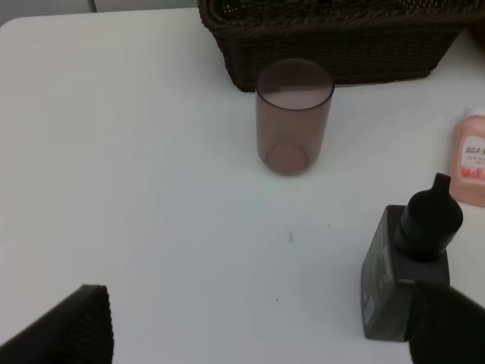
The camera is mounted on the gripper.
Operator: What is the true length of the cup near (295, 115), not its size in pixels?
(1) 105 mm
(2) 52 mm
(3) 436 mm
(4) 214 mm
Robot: (1)
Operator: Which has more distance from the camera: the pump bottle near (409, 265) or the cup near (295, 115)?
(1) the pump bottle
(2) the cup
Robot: (2)
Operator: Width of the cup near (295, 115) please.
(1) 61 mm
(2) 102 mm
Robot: (1)
